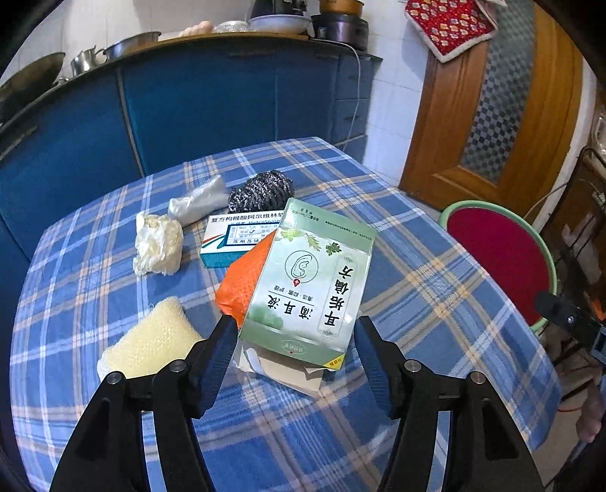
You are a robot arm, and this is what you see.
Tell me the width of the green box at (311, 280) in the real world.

5.5 cm

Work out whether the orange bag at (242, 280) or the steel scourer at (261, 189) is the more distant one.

the steel scourer

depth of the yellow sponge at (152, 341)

12.2 cm

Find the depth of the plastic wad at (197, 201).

21.2 cm

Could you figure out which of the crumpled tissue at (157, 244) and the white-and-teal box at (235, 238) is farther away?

the white-and-teal box

